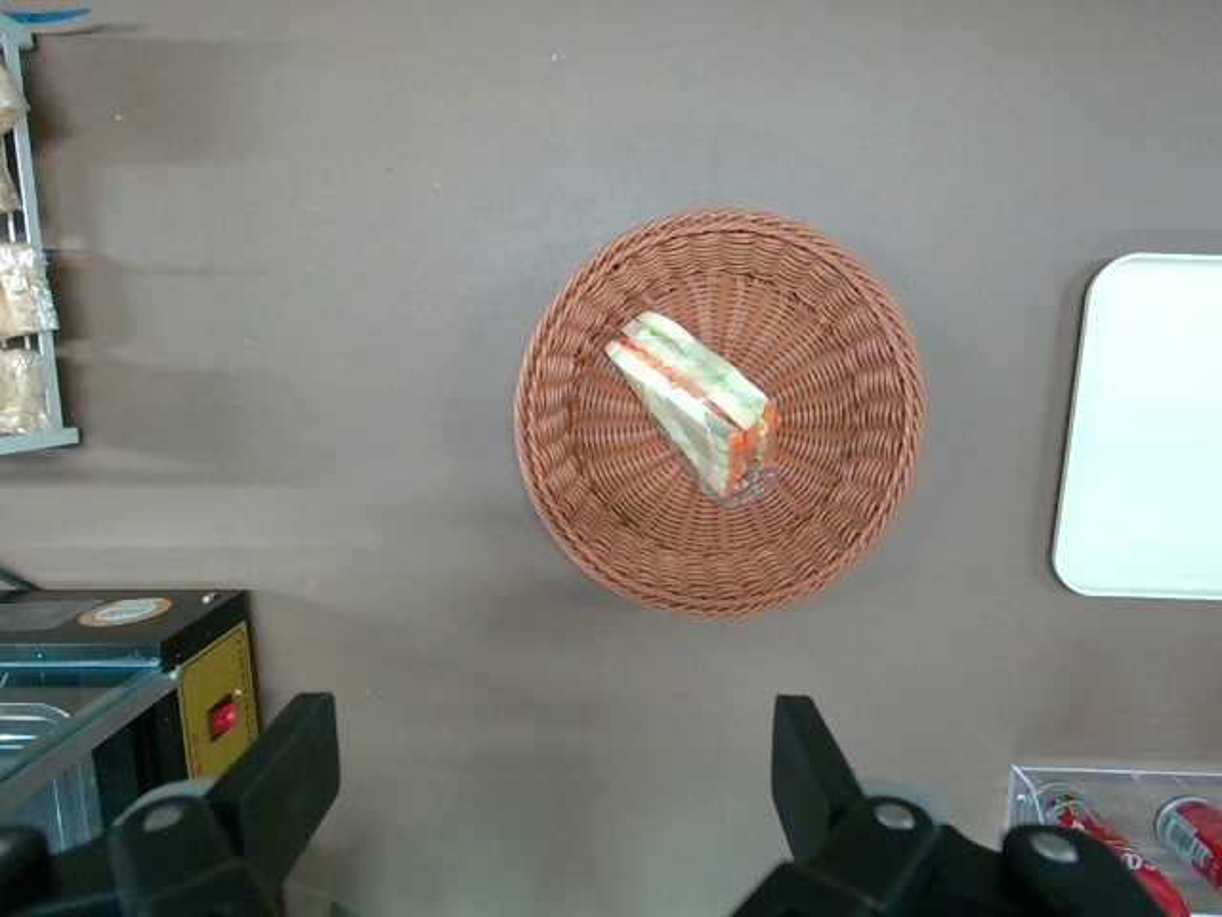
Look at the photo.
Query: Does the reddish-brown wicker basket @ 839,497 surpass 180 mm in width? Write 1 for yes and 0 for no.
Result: 1
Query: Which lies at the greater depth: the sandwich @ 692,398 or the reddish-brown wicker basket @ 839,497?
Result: the reddish-brown wicker basket
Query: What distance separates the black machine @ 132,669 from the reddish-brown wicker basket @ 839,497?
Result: 522 mm
